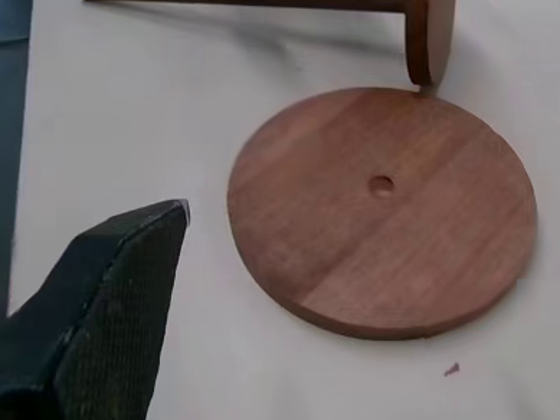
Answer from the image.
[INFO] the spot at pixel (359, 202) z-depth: 246 mm
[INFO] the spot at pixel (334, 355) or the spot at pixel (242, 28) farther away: The spot at pixel (242, 28)
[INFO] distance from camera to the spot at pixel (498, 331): 218 mm
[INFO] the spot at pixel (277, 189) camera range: 254 mm
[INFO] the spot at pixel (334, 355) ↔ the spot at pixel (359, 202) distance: 66 mm
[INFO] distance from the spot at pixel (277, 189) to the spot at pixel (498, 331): 109 mm
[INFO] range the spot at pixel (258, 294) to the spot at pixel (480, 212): 100 mm
